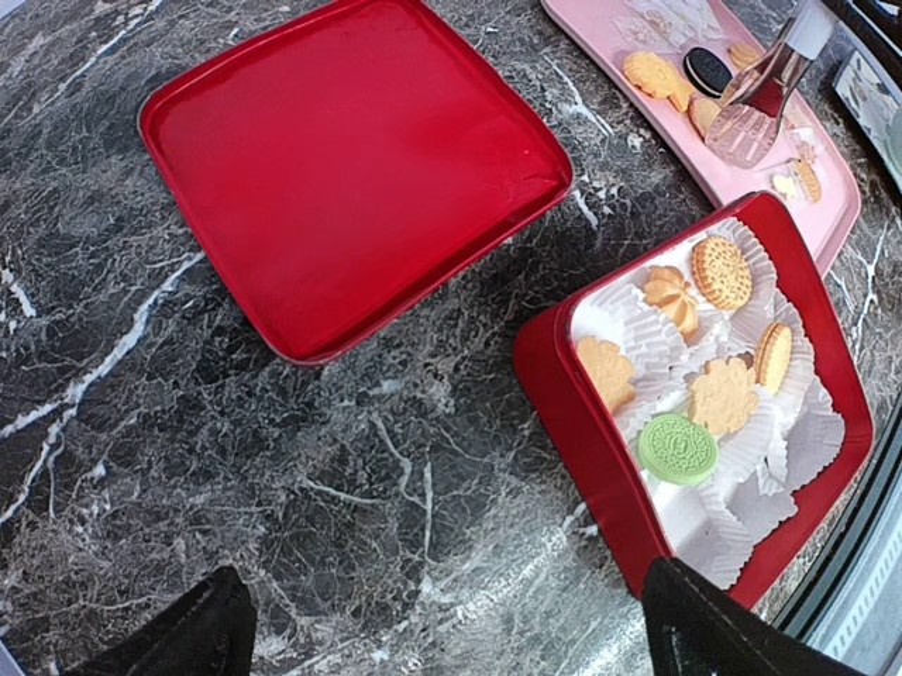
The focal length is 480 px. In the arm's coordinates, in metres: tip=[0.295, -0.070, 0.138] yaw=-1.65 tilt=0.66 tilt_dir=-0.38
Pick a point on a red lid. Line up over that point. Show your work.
Red lid: pixel (346, 158)
Where the gripper would land: (388, 512)
Gap right in the image: about -0.024 m
Gap up in the image: about 0.176 m
Image right, in the arm's axes = (cos(yaw), sin(yaw)) = (cos(-1.65), sin(-1.65)) = (-0.079, -0.997)
Image up, in the arm's axes = (-sin(yaw), cos(yaw)) = (0.997, -0.079)
Move = gap right * image right + gap up * image up = -0.024 * (-0.079, -0.997) + 0.176 * (0.997, -0.079) = (0.177, 0.010) m
Goal = tip + move = (0.295, -0.070) + (0.177, 0.010) = (0.472, -0.060) m
Length of the move = sqrt(0.177^2 + 0.010^2) = 0.177 m
Lined up already (within 0.02 m)? 0.177 >= 0.02, so no
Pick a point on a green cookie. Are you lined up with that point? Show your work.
Green cookie: pixel (678, 449)
Where the gripper would land: (388, 512)
Gap right in the image: about 0.145 m
Gap up in the image: about 0.023 m
Image right, in the arm's axes = (cos(yaw), sin(yaw)) = (cos(-1.65), sin(-1.65)) = (-0.079, -0.997)
Image up, in the arm's axes = (-sin(yaw), cos(yaw)) = (0.997, -0.079)
Move = gap right * image right + gap up * image up = 0.145 * (-0.079, -0.997) + 0.023 * (0.997, -0.079) = (0.011, -0.146) m
Goal = tip + move = (0.295, -0.070) + (0.011, -0.146) = (0.306, -0.216) m
Length of the move = sqrt(0.011^2 + (-0.146)^2) = 0.146 m
Lined up (within 0.02 m)? 0.146 >= 0.02, so no
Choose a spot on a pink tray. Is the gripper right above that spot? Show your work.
Pink tray: pixel (825, 221)
Where the gripper would land: (388, 512)
Gap right in the image: about 0.362 m
Gap up in the image: about 0.191 m
Image right, in the arm's axes = (cos(yaw), sin(yaw)) = (cos(-1.65), sin(-1.65)) = (-0.079, -0.997)
Image up, in the arm's axes = (-sin(yaw), cos(yaw)) = (0.997, -0.079)
Move = gap right * image right + gap up * image up = 0.362 * (-0.079, -0.997) + 0.191 * (0.997, -0.079) = (0.162, -0.376) m
Goal = tip + move = (0.295, -0.070) + (0.162, -0.376) = (0.457, -0.446) m
Length of the move = sqrt(0.162^2 + (-0.376)^2) = 0.409 m
Lined up (within 0.02 m)? 0.409 >= 0.02, so no
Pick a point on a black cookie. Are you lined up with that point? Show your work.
Black cookie: pixel (706, 71)
Where the gripper would land: (388, 512)
Gap right in the image: about 0.239 m
Gap up in the image: about 0.298 m
Image right, in the arm's axes = (cos(yaw), sin(yaw)) = (cos(-1.65), sin(-1.65)) = (-0.079, -0.997)
Image up, in the arm's axes = (-sin(yaw), cos(yaw)) = (0.997, -0.079)
Move = gap right * image right + gap up * image up = 0.239 * (-0.079, -0.997) + 0.298 * (0.997, -0.079) = (0.278, -0.262) m
Goal = tip + move = (0.295, -0.070) + (0.278, -0.262) = (0.573, -0.332) m
Length of the move = sqrt(0.278^2 + (-0.262)^2) = 0.382 m
Lined up (within 0.02 m)? 0.382 >= 0.02, so no
